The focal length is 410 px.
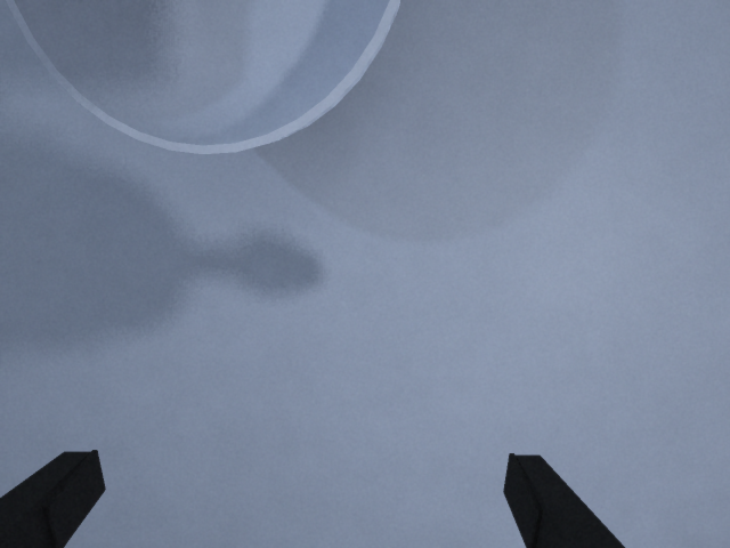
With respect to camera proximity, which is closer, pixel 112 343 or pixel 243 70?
pixel 243 70

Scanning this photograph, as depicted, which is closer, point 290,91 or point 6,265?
point 290,91

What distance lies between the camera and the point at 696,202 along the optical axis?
18.3 centimetres

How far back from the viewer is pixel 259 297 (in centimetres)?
22.3

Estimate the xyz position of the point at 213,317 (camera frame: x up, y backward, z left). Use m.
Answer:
(-0.024, -0.230, 0.084)

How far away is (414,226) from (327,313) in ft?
0.21

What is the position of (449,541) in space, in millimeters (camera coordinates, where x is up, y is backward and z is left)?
(-159, -246, -50)

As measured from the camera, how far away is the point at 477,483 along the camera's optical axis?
9.20 inches

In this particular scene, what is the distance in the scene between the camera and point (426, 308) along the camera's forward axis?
0.21 m

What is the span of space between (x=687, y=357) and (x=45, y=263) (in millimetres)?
343

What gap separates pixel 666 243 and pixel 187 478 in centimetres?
29.6

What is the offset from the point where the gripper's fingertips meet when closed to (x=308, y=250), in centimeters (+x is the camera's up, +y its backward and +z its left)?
(5.4, -12.5, 1.6)

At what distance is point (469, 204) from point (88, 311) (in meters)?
0.22

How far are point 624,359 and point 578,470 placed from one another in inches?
2.67

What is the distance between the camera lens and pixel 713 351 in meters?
0.20

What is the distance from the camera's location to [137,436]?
257 millimetres

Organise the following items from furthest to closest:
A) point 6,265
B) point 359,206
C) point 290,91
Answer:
point 6,265 > point 359,206 > point 290,91

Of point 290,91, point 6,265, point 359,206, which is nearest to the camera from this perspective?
point 290,91

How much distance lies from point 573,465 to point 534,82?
19.4 cm

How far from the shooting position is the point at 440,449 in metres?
0.23

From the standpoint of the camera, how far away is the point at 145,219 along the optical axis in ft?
0.72

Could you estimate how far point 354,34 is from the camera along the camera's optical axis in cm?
16.8

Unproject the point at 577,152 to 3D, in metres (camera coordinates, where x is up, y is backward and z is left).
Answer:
(0.054, -0.185, -0.095)

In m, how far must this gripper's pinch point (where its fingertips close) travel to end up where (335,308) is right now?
0.13

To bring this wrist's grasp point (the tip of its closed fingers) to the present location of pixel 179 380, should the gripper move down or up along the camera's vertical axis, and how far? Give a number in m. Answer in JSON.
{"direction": "down", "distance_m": 0.021}

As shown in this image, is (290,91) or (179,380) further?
(179,380)
